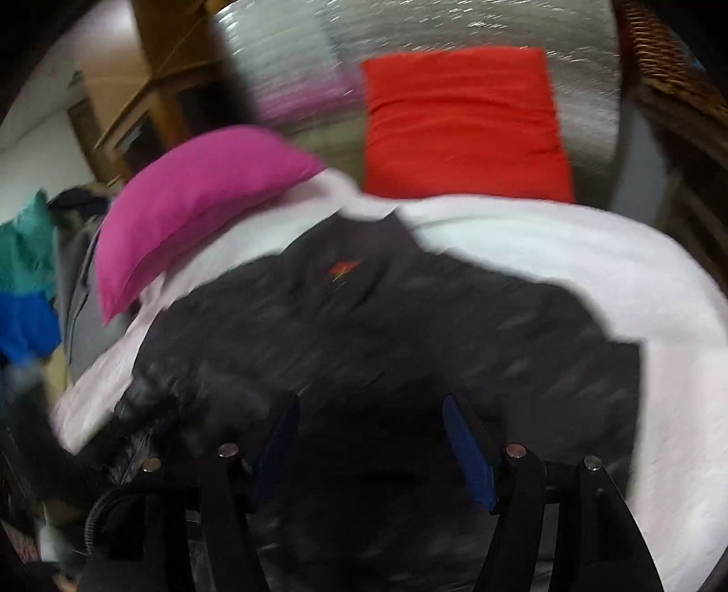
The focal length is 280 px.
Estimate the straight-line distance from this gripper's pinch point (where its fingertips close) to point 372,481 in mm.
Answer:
68

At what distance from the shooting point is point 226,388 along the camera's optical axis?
21.9 centimetres

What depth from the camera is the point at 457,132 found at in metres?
0.392

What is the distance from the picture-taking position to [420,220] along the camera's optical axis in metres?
0.359

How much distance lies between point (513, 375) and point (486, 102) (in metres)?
0.488

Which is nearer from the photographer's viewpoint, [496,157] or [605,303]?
[605,303]

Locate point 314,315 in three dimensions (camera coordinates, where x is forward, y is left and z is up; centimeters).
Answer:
(26.3, 5.2, 0.5)

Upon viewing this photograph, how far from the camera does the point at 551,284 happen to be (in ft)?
0.681

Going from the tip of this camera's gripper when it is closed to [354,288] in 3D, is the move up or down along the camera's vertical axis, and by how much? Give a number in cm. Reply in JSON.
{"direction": "up", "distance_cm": 6.7}

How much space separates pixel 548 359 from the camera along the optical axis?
16.6cm

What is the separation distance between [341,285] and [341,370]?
0.327 ft

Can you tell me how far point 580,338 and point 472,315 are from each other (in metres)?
0.091

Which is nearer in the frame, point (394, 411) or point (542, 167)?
point (394, 411)

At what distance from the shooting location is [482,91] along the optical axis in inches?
14.15

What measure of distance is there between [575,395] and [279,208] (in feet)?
1.313

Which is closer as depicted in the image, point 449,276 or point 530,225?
point 449,276

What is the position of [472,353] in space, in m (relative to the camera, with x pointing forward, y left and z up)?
(0.193, -0.075, -0.024)

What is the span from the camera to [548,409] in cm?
14.5

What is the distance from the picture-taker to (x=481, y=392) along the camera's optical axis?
172mm

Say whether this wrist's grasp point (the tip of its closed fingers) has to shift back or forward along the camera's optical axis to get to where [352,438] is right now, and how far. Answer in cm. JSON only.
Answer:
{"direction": "forward", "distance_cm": 4.6}

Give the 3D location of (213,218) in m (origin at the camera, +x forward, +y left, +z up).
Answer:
(0.307, 0.203, 0.132)

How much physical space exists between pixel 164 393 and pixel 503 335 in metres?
0.309

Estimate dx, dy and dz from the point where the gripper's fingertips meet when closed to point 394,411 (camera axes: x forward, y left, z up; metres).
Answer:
(0.052, -0.016, -0.025)

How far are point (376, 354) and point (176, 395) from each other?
0.625 feet

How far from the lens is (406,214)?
0.372 m

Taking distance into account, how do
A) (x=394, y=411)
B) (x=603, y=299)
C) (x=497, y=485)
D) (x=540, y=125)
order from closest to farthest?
(x=497, y=485) → (x=394, y=411) → (x=603, y=299) → (x=540, y=125)

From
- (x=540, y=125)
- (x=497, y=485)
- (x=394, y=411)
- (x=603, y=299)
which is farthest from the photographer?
(x=540, y=125)
